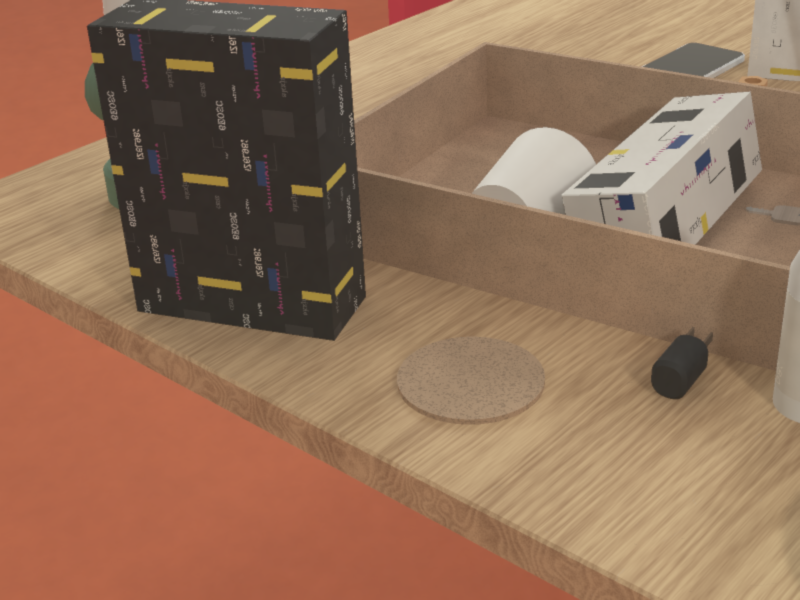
[INFO] measured depth of the charger near [680, 365]: 75.9 cm
[INFO] the spot at pixel [774, 73] → the box near [674, 169] length: 43.4 cm
[INFO] measured distance the coaster near [471, 380] to the charger near [680, 365]: 13.3 cm
[INFO] depth to the box near [674, 169]: 87.7 cm
[INFO] straight-line distance the spot at pixel [497, 212] to the spot at pixel [704, 94]: 29.8 cm
[INFO] the spot at pixel [436, 343] ↔ the spot at pixel [767, 246] distance: 28.4 cm
